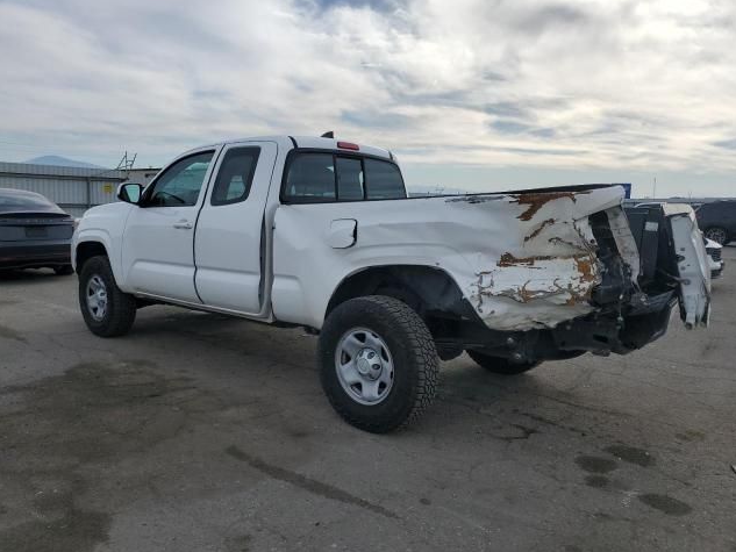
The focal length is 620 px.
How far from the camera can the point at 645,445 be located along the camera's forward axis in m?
3.96

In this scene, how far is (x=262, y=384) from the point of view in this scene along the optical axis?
5.07 metres

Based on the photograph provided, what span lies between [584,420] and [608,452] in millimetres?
570

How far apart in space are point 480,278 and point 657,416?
205 cm

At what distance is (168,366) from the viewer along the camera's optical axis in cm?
548

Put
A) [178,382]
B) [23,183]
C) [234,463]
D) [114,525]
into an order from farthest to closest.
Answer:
[23,183], [178,382], [234,463], [114,525]

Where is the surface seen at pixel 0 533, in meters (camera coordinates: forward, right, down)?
(2.76, -1.63, 1.14)

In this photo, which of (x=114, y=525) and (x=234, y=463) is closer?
(x=114, y=525)

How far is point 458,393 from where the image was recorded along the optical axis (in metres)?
4.93

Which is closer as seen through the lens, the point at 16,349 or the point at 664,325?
the point at 664,325

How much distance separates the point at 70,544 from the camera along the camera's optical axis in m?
2.71

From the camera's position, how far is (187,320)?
7.48 metres

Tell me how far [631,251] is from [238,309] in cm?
288

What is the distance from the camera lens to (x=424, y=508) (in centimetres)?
308

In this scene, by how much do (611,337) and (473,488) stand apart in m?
1.18

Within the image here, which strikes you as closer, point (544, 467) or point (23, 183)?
point (544, 467)

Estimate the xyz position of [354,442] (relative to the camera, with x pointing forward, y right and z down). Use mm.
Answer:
(3902, -88, 1042)

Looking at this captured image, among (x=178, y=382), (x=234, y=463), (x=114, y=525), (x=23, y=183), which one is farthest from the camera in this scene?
(x=23, y=183)

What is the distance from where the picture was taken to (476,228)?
3.51m

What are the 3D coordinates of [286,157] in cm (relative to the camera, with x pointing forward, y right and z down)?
(480, -63, -92)

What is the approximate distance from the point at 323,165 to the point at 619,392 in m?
3.05

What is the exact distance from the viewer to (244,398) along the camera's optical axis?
471 cm

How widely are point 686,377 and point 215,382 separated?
4.12 m
